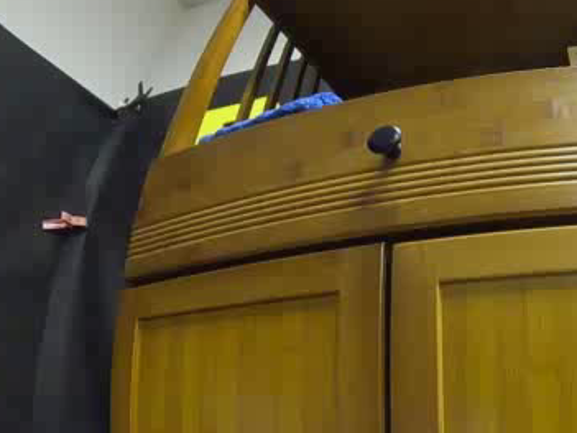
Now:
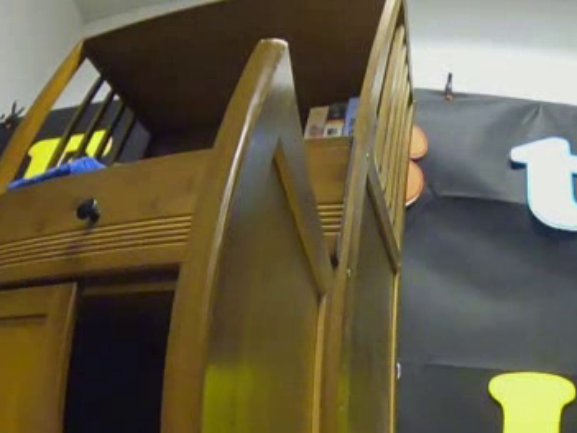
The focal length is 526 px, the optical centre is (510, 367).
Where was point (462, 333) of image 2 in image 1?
out of view
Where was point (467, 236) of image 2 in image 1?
out of view
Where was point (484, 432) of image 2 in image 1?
out of view
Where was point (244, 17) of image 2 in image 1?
out of view
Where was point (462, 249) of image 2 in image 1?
out of view
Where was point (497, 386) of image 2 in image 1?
out of view
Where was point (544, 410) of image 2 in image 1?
out of view
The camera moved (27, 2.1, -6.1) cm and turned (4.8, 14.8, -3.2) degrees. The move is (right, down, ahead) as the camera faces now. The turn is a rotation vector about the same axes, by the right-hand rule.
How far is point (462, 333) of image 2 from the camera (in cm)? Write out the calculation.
Match in image 1: out of view, so can't triangulate
Estimated depth ≈ 103.3 cm
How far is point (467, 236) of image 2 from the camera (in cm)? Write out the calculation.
Match in image 1: out of view, so can't triangulate
Estimated depth ≈ 108.1 cm
